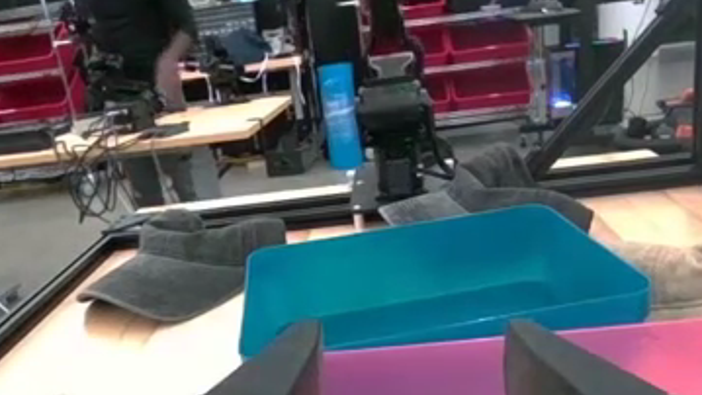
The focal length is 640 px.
For the spot at pixel column 69, row 149 versus the spot at pixel column 59, row 300, the deeper object is the spot at pixel column 69, row 149.
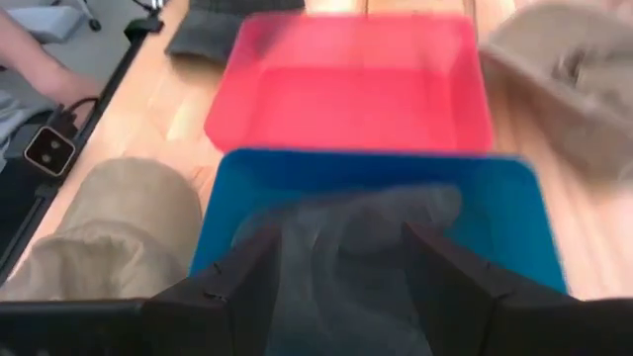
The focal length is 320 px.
For the spot at pixel column 424, row 165 versus the spot at pixel column 286, row 45, the deeper object is the spot at pixel column 286, row 45.
